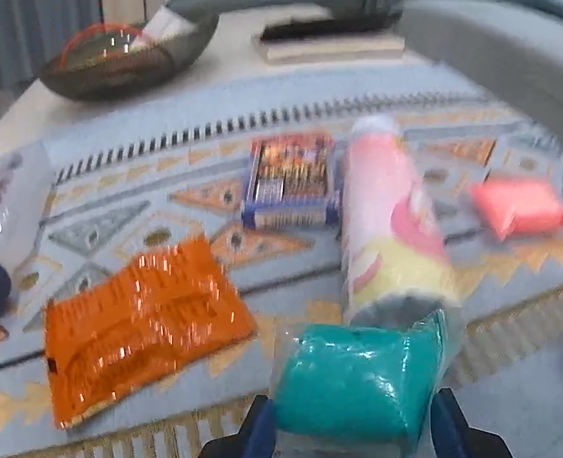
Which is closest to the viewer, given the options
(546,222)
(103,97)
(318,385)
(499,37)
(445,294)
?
(318,385)

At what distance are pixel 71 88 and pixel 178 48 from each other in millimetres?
141

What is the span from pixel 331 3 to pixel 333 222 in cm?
134.1

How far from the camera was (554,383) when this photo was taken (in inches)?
5.72

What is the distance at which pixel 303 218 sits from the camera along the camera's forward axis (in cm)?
23.8

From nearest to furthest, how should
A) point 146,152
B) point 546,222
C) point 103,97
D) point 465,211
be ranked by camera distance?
point 546,222, point 465,211, point 146,152, point 103,97

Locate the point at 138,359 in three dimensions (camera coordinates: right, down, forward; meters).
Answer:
(-0.069, 0.057, 0.170)

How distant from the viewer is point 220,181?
292 millimetres

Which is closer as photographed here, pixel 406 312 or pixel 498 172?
pixel 406 312

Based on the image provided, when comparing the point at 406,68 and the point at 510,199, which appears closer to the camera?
the point at 510,199

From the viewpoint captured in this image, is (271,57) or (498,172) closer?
(498,172)

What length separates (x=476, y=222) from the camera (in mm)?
238

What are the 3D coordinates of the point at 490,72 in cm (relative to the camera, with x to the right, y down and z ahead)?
(47.8, -40.4, 82.1)

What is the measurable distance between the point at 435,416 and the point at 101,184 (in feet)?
1.002

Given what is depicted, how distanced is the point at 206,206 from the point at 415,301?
170 mm

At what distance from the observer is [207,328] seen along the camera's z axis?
183 mm

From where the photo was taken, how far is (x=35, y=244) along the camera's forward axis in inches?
10.35

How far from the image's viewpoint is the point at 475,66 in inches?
34.19

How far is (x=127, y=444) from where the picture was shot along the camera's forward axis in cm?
14.7

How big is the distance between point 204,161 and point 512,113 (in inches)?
12.92

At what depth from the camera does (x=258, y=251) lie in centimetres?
23.0

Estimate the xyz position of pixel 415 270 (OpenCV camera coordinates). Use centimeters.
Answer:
(5.0, 1.5, 14.2)

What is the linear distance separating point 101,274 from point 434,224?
19.2cm
